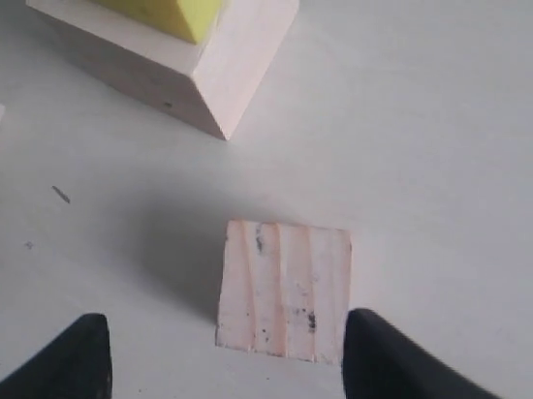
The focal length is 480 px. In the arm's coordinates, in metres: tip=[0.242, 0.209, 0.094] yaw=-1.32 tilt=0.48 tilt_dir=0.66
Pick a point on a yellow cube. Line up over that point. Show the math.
Yellow cube: at (187, 19)
Going straight down, the gripper lands at: (256, 313)
Gap right in the image ≈ -0.021 m
Gap up in the image ≈ 0.101 m
Image right, in the arm's axes = (cos(yaw), sin(yaw)) = (cos(-1.32), sin(-1.32)) = (0.248, -0.969)
Image up, in the arm's axes = (-sin(yaw), cos(yaw)) = (0.969, 0.248)
Move = gap right · image right + gap up · image up = -0.021 · (0.248, -0.969) + 0.101 · (0.969, 0.248) = (0.093, 0.045) m
Goal = tip + move = (0.242, 0.209) + (0.093, 0.045) = (0.335, 0.254) m
Length of the move = √(0.093² + 0.045²) = 0.103 m
Lined up before the move (within 0.02 m)? 0.103 ≥ 0.02, so no
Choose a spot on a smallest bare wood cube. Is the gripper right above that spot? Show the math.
Smallest bare wood cube: at (286, 273)
Going straight down, the gripper lands at: (256, 313)
Gap right in the image ≈ 0.011 m
Gap up in the image ≈ 0.016 m
Image right, in the arm's axes = (cos(yaw), sin(yaw)) = (cos(-1.32), sin(-1.32)) = (0.248, -0.969)
Image up, in the arm's axes = (-sin(yaw), cos(yaw)) = (0.969, 0.248)
Move = gap right · image right + gap up · image up = 0.011 · (0.248, -0.969) + 0.016 · (0.969, 0.248) = (0.018, -0.007) m
Goal = tip + move = (0.242, 0.209) + (0.018, -0.007) = (0.260, 0.202) m
Length of the move = √(0.018² + (-0.007)²) = 0.019 m
Lined up (within 0.02 m)? 0.019 < 0.02, so yes
